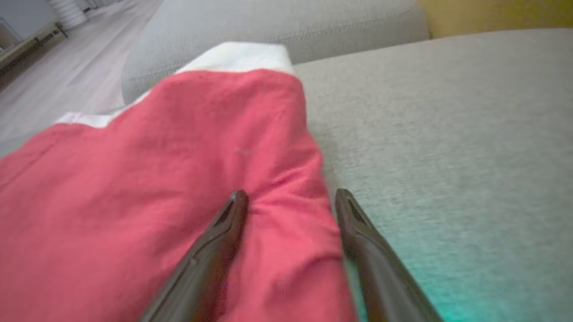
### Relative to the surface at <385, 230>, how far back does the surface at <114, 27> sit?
177.3 cm

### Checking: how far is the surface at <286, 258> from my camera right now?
7.3 cm

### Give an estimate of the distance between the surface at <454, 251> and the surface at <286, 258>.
6.4 cm

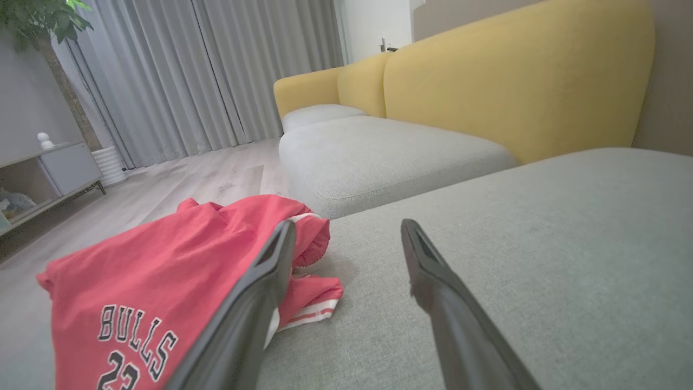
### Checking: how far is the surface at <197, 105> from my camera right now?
311.9 cm

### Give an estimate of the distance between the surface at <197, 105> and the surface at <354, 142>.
307.2 cm

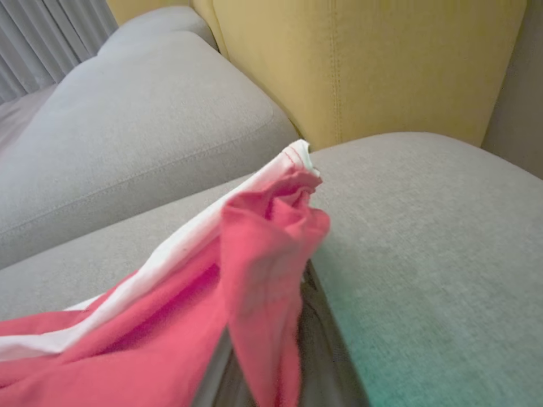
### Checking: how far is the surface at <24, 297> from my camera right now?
21.2 cm

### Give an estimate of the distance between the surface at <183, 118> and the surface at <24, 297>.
32.9 cm

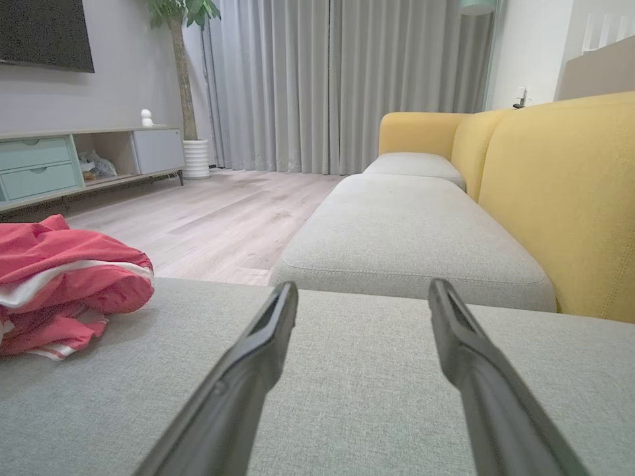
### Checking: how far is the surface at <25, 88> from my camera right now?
218.7 cm

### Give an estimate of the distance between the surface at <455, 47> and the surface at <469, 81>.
33.9 cm

